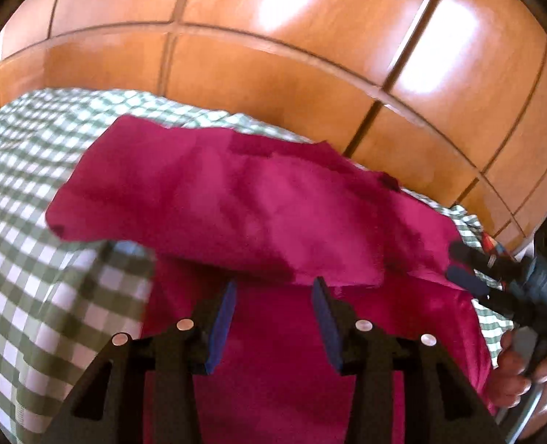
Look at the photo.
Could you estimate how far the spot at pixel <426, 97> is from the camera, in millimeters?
321 mm
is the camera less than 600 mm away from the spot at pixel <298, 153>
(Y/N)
Y
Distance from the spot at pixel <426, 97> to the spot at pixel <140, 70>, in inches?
21.6 in
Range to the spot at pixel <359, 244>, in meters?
0.169 m
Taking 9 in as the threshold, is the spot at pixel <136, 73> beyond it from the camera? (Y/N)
Y
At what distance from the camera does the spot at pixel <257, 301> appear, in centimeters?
13.8 cm
